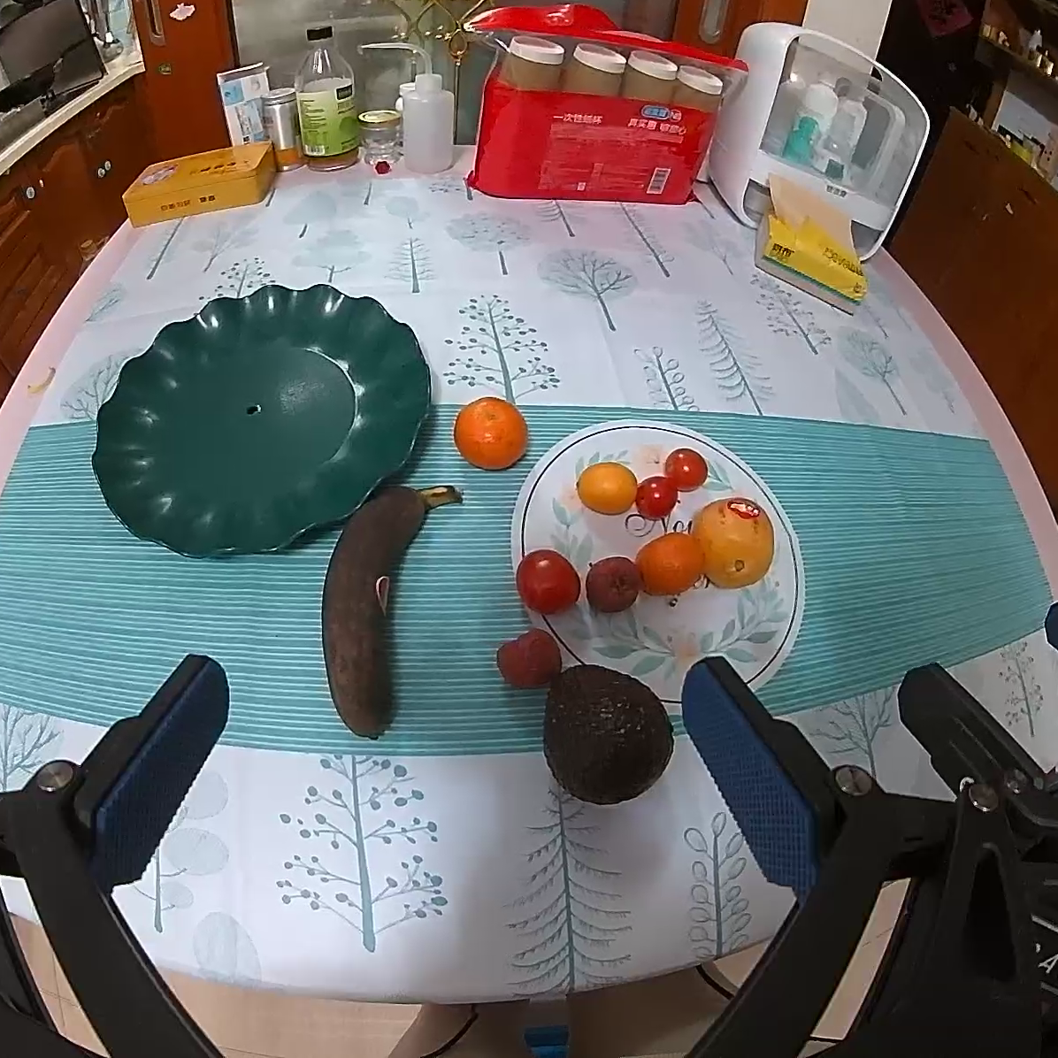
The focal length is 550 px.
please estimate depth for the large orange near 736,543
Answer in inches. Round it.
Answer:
Roughly 11 in
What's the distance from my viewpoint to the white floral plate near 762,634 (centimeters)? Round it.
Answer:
Roughly 29 cm
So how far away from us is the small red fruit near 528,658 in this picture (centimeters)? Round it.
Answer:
Roughly 26 cm
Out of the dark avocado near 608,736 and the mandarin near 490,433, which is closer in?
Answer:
The dark avocado
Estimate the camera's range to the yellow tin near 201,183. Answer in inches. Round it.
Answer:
Roughly 20 in
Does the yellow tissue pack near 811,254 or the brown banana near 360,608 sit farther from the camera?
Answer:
The yellow tissue pack
